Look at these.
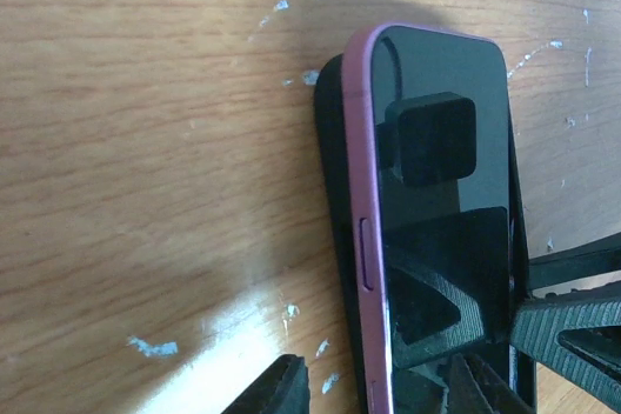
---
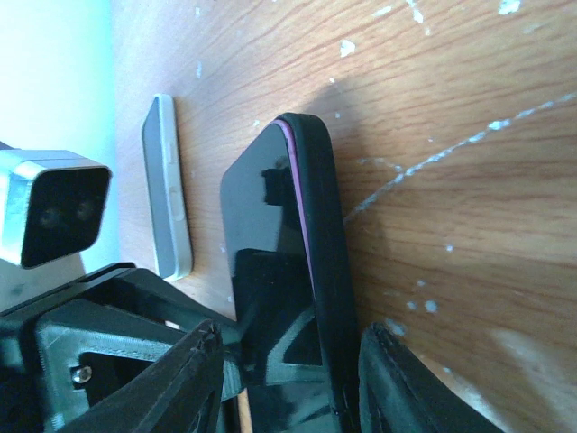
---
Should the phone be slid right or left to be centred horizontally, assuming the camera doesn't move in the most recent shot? right
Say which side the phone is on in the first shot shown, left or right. right
